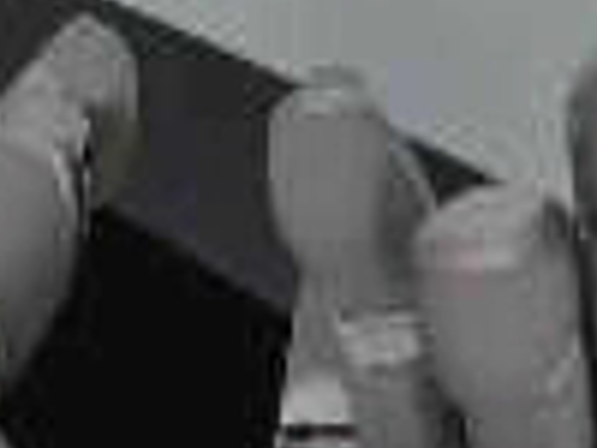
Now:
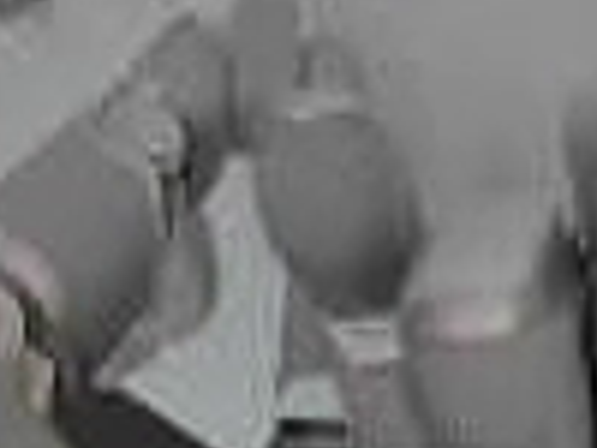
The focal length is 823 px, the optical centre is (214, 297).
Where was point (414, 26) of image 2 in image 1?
out of view
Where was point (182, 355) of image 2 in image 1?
out of view
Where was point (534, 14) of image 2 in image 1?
out of view
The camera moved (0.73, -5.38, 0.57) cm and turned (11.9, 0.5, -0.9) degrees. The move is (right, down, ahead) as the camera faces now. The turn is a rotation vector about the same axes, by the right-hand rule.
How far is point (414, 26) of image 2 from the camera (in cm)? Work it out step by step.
In image 1: out of view, so can't triangulate
Estimated depth: about 15.9 cm
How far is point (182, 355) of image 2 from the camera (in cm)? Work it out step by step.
In image 1: out of view, so can't triangulate
Estimated depth: about 28.4 cm
